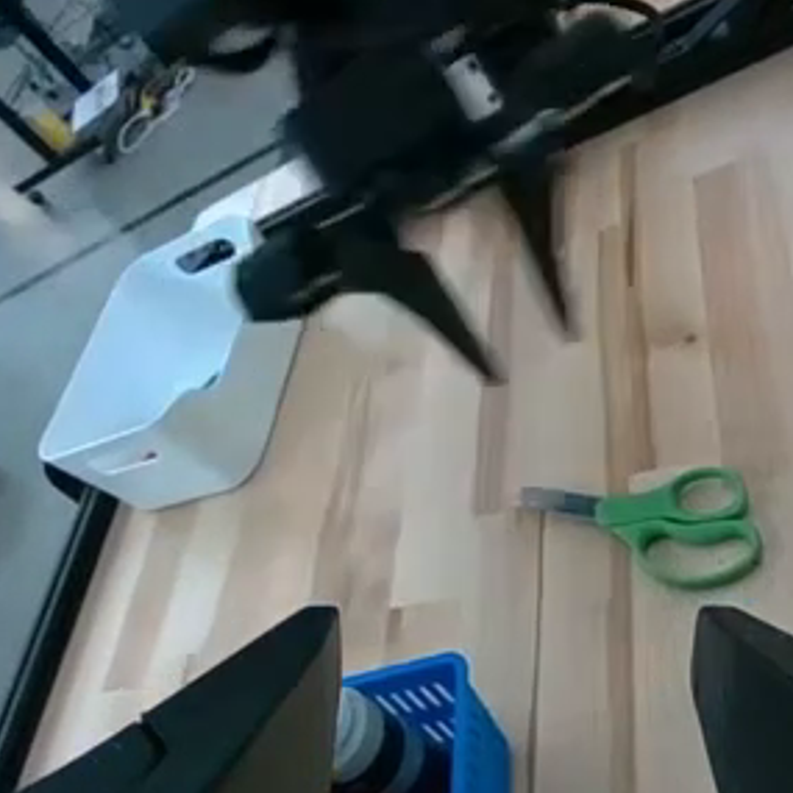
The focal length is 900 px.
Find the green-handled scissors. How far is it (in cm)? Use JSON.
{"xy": [649, 518], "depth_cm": 39.6}
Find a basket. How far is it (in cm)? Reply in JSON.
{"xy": [421, 688], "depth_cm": 36.0}
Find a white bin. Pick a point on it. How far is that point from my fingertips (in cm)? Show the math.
Where the fingertips would meet: pixel (523, 641), depth ≈ 11.0 cm
White bin: pixel (162, 421), depth ≈ 54.5 cm
Forward = object depth - fingertip depth = 54.5 - 11.0 = 43.5 cm
Right of the fingertips ≈ -17.7 cm
Down from the fingertips ≈ -5.7 cm
Distance = √(forward² + right² + down²) = √(43.5² + (-17.7)² + (-5.7)²) = 47.3 cm
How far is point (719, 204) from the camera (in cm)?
49.1
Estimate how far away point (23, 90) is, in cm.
463.0
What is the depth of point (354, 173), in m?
0.32
